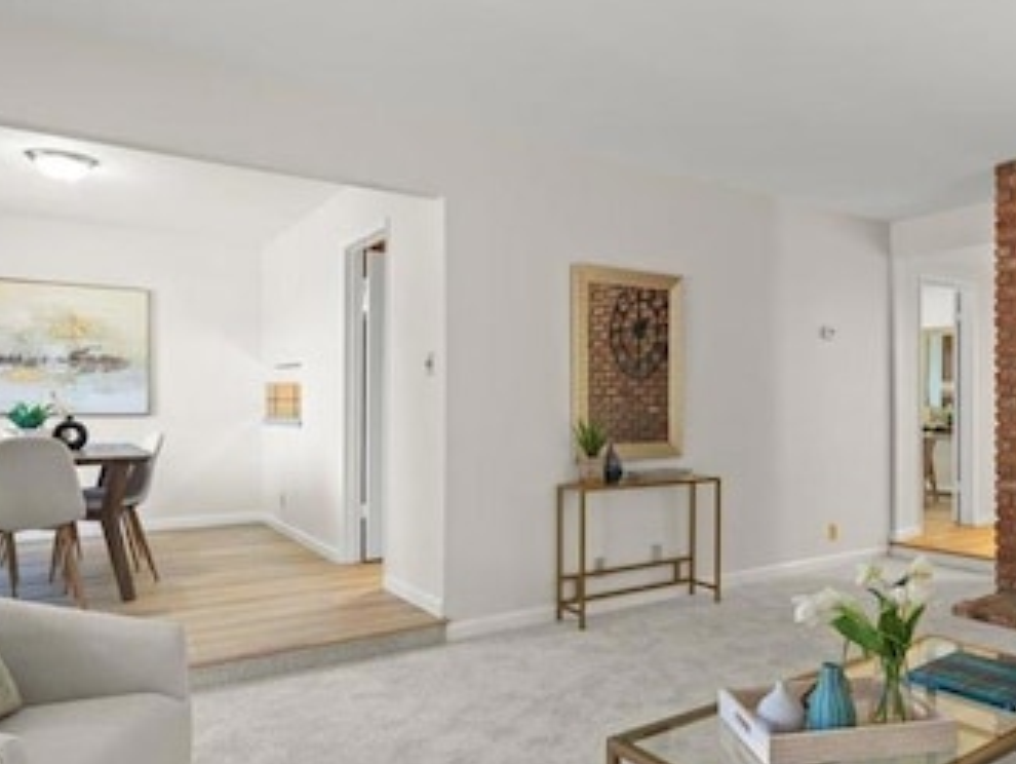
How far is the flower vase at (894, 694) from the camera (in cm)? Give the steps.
Edge pixels: (887, 657), (893, 722)
Physical size ≈ 15.4 cm
Apparent size = √((893 − 887)² + (722 − 657)²) = 65 px
Focal length ≈ 850 px
Distance = focal length × physical size ÷ apparent size = 850 × 15.4 ÷ 65 = 201.4 cm
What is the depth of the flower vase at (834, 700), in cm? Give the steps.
Edge pixels: (830, 661), (830, 731)
Physical size ≈ 15.7 cm
Apparent size = 731 − 661 = 70 px
Distance = focal length × physical size ÷ apparent size = 850 × 15.7 ÷ 70 = 190.6 cm
